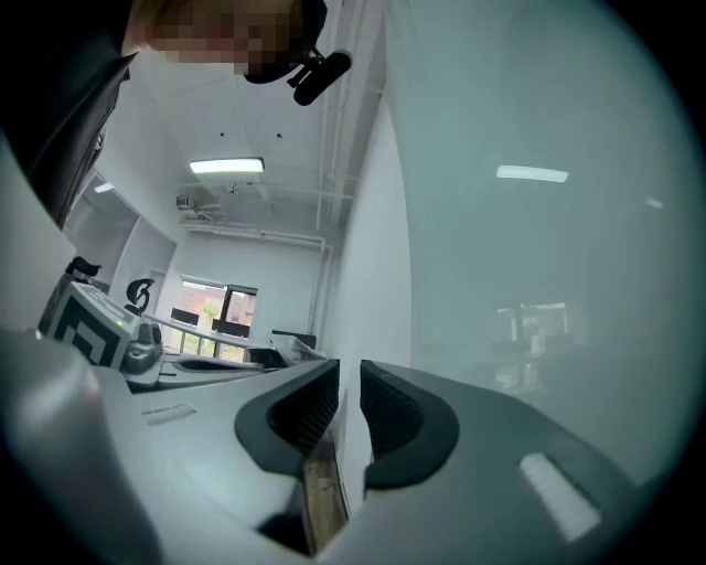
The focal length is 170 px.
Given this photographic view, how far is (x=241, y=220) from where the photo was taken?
337.9 centimetres

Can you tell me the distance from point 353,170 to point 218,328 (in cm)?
380.2

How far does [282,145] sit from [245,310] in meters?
3.212

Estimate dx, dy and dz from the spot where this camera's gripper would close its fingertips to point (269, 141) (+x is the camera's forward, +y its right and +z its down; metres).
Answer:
(1.962, -1.281, -2.308)

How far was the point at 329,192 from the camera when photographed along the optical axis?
2326 millimetres

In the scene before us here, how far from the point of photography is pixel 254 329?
2927 millimetres

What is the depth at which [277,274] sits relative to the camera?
10.910 ft

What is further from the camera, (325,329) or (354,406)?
(325,329)

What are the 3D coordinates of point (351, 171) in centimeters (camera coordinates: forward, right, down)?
(247.0, 2.8, -182.2)

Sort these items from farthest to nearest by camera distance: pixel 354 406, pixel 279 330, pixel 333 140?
1. pixel 279 330
2. pixel 333 140
3. pixel 354 406

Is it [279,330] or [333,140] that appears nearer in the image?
[333,140]

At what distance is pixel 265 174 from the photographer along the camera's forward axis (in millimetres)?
2699

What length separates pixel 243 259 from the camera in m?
3.296

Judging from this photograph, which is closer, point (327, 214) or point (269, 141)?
point (269, 141)

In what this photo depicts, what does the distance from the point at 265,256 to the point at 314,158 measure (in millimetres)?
2205

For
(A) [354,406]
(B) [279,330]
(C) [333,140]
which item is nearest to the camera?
(A) [354,406]

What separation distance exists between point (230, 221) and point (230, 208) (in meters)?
0.357

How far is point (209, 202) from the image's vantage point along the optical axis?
311.6 cm

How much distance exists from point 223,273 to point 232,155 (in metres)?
2.409

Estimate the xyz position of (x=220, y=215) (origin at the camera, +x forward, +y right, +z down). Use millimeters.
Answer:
(3126, -2979, -1516)

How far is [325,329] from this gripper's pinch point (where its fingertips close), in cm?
318.3

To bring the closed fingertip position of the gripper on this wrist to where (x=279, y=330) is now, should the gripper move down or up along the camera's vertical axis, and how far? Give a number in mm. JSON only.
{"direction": "down", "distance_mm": 890}

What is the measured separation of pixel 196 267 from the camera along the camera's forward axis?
3.073 m

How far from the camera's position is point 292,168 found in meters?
2.569

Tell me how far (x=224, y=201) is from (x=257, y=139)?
203.8 centimetres

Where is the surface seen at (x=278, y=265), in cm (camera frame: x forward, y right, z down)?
(337.6, -151.0, -34.3)
